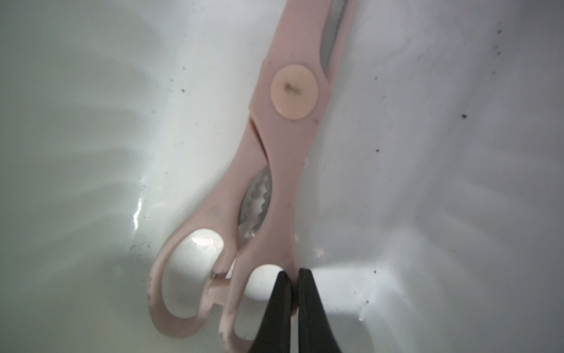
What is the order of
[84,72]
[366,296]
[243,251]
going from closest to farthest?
1. [84,72]
2. [243,251]
3. [366,296]

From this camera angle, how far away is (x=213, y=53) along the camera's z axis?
75 mm

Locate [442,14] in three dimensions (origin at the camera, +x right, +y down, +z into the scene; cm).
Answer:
(6.0, -5.7, 7.5)

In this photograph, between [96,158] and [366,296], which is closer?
[96,158]

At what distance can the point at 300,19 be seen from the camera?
67 millimetres

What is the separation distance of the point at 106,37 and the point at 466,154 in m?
0.147

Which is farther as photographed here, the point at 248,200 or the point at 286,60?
the point at 248,200

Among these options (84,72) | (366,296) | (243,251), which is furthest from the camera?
(366,296)

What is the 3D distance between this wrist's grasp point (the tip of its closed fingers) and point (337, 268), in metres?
0.029

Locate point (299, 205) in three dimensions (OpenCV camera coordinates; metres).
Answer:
(0.008, 0.015, 0.100)

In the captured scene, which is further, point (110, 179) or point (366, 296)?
point (366, 296)

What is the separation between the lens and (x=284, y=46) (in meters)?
0.069

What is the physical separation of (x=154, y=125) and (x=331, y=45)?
0.077m

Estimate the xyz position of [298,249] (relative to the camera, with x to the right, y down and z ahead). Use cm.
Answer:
(0.7, 3.9, 10.7)

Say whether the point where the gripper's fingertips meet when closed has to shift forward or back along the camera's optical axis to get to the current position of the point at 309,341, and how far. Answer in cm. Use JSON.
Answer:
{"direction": "back", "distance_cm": 3.6}

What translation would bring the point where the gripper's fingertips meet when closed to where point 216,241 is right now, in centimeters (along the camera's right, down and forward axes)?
(-4.0, -1.8, 0.7)

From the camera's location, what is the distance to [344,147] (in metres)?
0.090

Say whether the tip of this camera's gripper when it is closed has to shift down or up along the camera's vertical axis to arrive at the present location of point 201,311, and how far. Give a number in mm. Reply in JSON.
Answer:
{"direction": "down", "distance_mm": 20}

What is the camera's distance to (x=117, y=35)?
6.8 cm

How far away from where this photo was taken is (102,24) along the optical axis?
0.213 feet

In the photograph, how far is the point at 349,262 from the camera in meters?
0.109

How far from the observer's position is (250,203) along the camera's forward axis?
94 mm

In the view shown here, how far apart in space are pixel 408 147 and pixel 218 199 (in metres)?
0.086

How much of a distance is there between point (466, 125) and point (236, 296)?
0.417ft

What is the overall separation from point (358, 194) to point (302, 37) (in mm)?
68

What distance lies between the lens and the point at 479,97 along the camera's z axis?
0.270 feet
